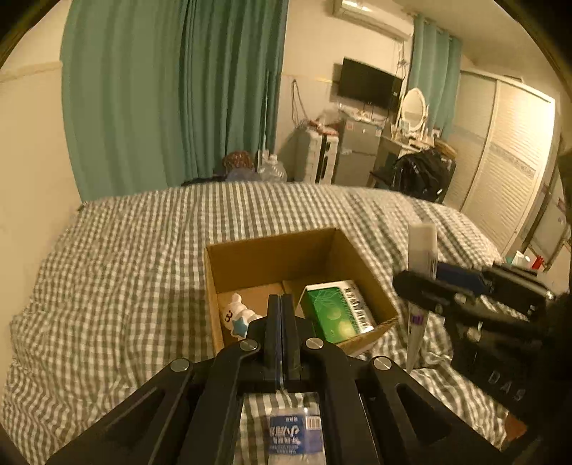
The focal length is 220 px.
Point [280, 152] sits 212.4cm from the camera.
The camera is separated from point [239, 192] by 57.5cm.
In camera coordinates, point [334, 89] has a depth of 173.1cm.
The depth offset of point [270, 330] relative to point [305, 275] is -31.8cm.
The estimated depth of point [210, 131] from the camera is 189.9cm.
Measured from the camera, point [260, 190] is 58.7cm away.
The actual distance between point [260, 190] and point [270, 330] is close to 53.3cm.
